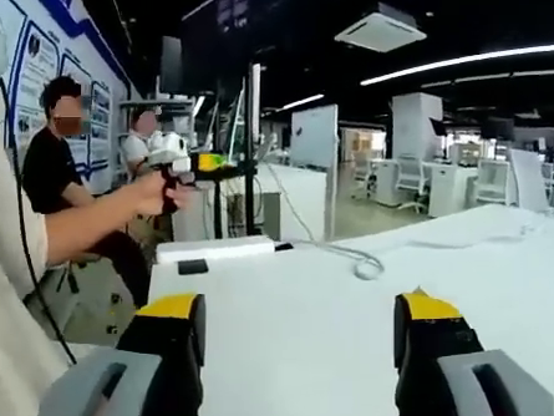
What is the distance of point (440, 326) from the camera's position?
7.3cm

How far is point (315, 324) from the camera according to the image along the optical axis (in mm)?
282

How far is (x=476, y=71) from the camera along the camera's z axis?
3.448 m

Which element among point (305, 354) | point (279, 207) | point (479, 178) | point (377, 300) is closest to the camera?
point (305, 354)

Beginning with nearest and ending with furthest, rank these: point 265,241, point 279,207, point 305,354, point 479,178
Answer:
point 305,354 < point 265,241 < point 279,207 < point 479,178

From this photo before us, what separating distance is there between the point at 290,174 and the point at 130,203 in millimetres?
1671

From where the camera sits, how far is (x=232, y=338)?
25.9 centimetres

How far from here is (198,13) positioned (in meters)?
0.879

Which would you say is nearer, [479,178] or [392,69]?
[479,178]

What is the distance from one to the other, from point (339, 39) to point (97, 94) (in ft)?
11.094

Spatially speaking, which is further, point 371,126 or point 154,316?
point 371,126

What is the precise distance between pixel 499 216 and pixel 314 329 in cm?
78.6

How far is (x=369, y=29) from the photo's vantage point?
250.8cm

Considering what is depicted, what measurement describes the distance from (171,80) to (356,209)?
333.2 centimetres

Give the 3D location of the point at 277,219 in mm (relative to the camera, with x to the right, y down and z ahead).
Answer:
(-1, 89, 1980)

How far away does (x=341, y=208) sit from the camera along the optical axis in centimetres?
400.0

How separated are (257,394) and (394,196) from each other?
417.4cm

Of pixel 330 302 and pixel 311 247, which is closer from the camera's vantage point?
pixel 330 302

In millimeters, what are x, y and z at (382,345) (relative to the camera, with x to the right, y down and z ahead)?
(106, 148, 233)

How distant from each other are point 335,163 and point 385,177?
2.079 m

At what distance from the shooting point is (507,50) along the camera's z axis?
2.130 m

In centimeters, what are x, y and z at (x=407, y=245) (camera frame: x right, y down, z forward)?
(26.9, 8.5, 49.5)

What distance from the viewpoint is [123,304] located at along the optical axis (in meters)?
1.397
